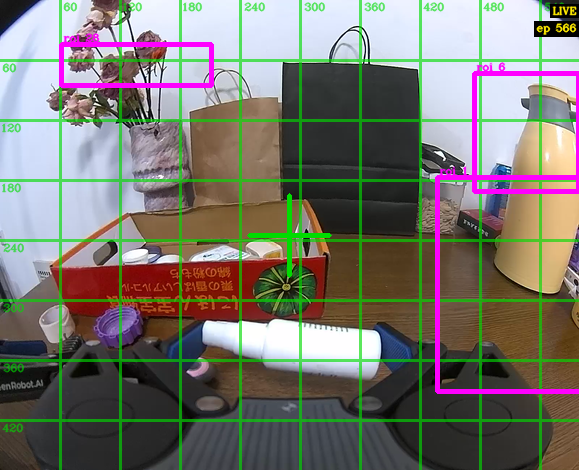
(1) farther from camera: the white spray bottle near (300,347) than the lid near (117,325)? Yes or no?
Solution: no
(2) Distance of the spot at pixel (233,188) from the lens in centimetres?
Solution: The depth is 52.7 centimeters.
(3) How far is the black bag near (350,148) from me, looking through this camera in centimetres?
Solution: Its depth is about 43.7 centimeters.
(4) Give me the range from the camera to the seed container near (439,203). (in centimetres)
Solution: 46.1 centimeters from the camera.
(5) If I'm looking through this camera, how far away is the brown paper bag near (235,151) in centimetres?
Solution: About 50.2 centimeters from the camera.
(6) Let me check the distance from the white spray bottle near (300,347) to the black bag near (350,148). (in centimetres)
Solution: 41.2 centimeters or so.
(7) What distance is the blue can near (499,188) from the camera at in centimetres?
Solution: The blue can near (499,188) sits about 47.8 centimeters away.
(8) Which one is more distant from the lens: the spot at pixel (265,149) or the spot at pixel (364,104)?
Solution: Probably the spot at pixel (265,149).
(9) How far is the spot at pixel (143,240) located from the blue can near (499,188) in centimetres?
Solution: I'd say 78.3 centimeters.
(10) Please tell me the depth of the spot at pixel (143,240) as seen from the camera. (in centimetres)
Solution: Estimated at 45.2 centimeters.
